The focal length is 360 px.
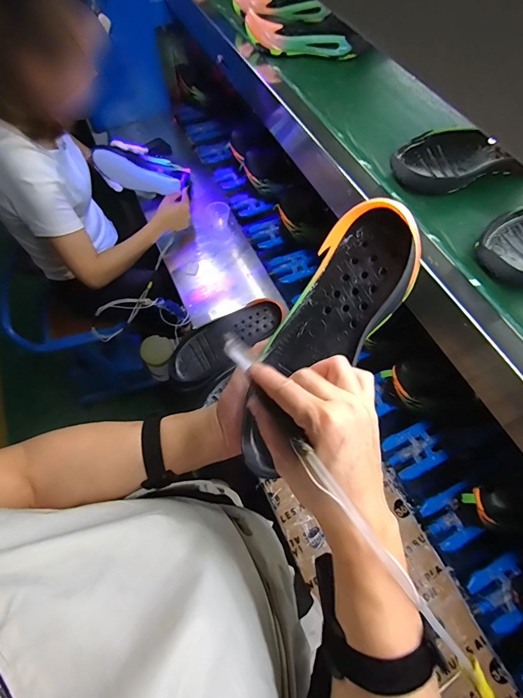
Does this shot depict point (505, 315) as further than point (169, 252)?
No

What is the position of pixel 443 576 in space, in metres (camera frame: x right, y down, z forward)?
(0.335, 0.419, 0.653)

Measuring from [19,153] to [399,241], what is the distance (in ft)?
2.564

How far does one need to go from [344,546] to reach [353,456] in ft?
0.208

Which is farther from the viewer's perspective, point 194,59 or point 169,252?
point 194,59

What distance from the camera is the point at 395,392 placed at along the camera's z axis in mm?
777

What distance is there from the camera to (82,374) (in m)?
1.470

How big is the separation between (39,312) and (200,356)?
2.964 feet

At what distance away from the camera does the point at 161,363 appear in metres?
0.845

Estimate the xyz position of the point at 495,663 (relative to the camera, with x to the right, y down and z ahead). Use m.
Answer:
(0.403, 0.541, 0.609)

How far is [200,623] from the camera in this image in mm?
223

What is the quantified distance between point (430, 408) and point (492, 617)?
1.326ft

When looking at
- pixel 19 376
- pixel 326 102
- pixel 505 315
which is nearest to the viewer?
pixel 505 315

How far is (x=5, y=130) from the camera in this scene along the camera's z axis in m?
0.720

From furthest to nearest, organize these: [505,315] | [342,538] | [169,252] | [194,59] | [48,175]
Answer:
[194,59] > [169,252] > [48,175] > [505,315] > [342,538]

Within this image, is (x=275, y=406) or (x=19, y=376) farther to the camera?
(x=19, y=376)

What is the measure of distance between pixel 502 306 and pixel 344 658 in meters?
0.410

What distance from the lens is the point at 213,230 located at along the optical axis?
3.461 ft

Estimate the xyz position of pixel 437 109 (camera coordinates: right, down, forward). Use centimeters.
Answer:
(32.5, -44.0, 65.8)

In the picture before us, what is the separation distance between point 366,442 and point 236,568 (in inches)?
6.13

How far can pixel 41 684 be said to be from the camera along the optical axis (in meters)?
0.170

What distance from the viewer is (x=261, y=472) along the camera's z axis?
1.118ft

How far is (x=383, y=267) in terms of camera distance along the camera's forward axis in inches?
13.73
